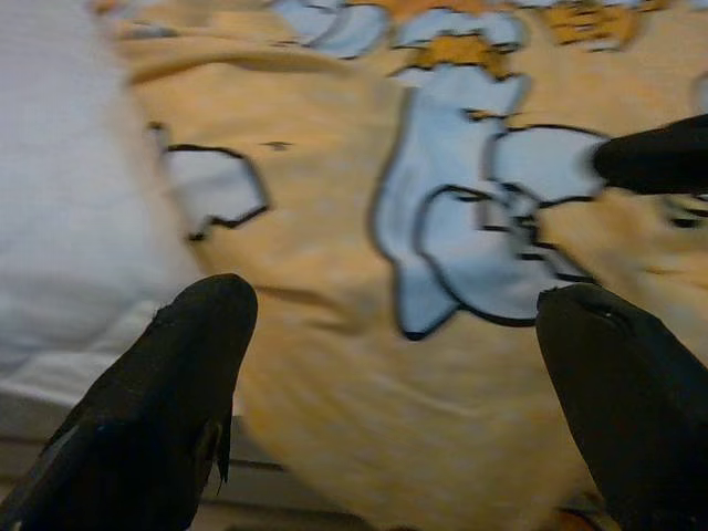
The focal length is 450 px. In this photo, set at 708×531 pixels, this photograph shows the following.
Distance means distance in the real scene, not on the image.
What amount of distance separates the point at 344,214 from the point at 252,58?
0.525 ft

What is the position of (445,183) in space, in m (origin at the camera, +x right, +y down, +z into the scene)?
(0.063, -0.062, 0.328)

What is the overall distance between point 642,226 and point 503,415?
0.539 ft

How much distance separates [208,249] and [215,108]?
0.112m

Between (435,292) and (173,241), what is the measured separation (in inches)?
8.24

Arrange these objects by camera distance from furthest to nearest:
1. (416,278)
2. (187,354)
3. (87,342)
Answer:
1. (87,342)
2. (416,278)
3. (187,354)

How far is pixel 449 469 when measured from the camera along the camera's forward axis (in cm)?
30.9

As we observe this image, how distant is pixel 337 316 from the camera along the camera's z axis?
10.89 inches

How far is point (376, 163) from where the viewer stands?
324 mm

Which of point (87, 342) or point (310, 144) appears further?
point (87, 342)

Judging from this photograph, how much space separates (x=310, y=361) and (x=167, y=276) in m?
0.142

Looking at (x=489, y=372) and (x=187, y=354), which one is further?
(x=489, y=372)

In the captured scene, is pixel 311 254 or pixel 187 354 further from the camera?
pixel 311 254

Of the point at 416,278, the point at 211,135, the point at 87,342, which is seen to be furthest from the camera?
the point at 87,342

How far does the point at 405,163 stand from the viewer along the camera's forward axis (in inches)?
13.19

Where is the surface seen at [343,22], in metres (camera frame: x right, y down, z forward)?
(-0.019, -0.293, 0.530)

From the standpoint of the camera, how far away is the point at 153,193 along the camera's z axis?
0.376m

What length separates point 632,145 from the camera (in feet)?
0.725

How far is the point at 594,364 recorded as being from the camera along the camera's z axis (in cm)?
7.9

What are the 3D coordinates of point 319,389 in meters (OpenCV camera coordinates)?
(-0.026, 0.079, 0.292)

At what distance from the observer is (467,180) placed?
331mm

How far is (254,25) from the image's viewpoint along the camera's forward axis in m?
0.434

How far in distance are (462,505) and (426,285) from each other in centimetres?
17.3
